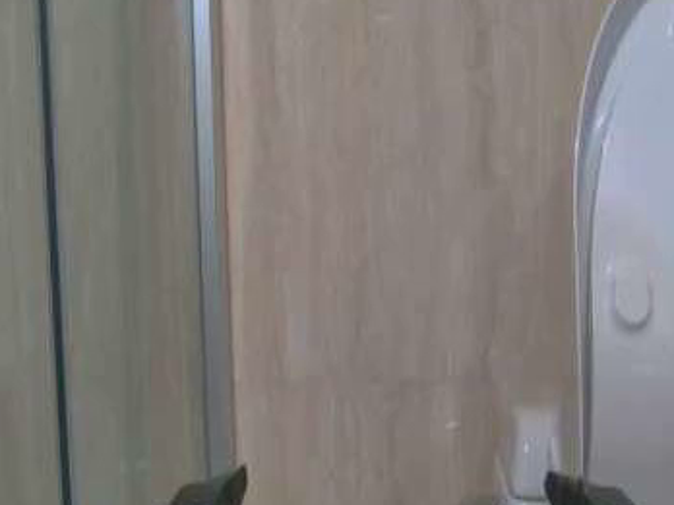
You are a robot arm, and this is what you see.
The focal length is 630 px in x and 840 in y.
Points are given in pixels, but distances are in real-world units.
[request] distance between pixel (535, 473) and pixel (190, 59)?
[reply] approximately 57.7 cm
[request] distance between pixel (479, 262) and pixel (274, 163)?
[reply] approximately 30.0 cm
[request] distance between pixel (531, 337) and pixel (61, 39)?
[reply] approximately 62.4 cm
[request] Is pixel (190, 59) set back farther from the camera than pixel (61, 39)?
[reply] yep
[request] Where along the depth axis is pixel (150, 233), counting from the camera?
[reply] approximately 69.7 cm
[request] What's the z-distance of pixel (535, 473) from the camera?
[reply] approximately 69.2 cm
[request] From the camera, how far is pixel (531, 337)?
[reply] approximately 84.0 cm
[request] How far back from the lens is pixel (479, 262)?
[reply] approximately 84.3 cm
